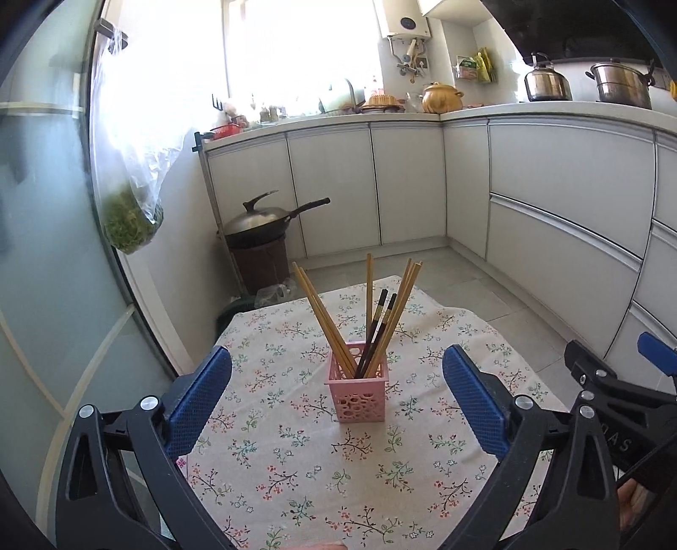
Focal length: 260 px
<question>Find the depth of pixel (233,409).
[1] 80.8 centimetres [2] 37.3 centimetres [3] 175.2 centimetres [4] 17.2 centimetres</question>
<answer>2</answer>
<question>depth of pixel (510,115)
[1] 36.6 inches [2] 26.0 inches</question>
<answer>2</answer>
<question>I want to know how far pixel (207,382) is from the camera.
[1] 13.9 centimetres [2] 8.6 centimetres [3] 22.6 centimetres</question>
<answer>2</answer>
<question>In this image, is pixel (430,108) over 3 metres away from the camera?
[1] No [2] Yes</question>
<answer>1</answer>
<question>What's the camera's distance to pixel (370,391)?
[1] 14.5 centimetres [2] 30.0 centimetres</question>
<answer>2</answer>
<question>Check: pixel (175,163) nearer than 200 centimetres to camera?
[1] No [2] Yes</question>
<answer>2</answer>
